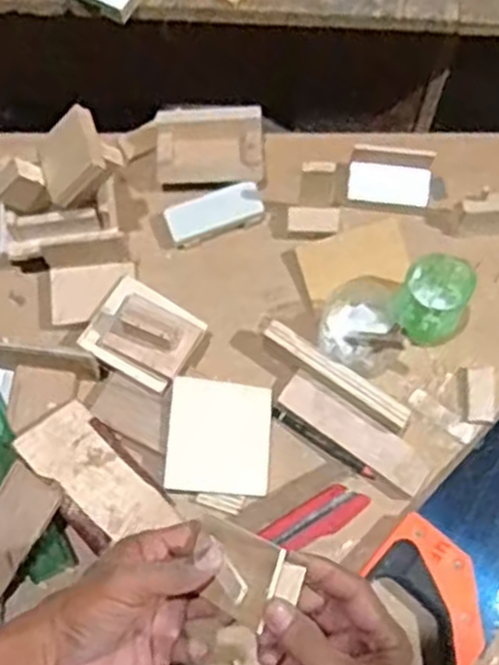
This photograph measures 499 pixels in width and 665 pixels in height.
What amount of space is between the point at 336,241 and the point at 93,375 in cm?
25.0

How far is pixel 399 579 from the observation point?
60.0cm

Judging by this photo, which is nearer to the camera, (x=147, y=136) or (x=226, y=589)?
(x=226, y=589)

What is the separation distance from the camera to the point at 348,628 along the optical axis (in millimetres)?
450

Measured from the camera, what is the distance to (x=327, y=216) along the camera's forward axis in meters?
0.738

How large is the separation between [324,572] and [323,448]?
22.5cm

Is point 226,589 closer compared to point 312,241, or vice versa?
point 226,589

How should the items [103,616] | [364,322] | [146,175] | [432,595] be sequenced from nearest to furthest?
[103,616] → [432,595] → [364,322] → [146,175]

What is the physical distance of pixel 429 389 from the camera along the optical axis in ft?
2.242

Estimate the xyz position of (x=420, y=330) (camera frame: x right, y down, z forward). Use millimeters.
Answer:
(141, 1, 658)

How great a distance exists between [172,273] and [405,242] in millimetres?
213

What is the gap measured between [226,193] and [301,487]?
0.918ft

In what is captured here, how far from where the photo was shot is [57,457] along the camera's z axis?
0.618 meters

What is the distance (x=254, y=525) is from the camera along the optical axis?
631mm

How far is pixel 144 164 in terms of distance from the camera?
77.1 cm

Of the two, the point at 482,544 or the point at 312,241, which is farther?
the point at 312,241

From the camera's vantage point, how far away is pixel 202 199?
739mm

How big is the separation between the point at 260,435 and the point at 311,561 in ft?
0.755

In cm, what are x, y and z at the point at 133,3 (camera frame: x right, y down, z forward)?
(-11.2, -30.8, 80.4)

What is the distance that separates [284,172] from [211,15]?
19.2 cm

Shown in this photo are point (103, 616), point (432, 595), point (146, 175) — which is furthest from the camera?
point (146, 175)

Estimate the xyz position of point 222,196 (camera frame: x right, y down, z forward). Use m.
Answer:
(-0.025, -0.120, 0.741)

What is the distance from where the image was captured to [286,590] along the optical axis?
1.400 feet
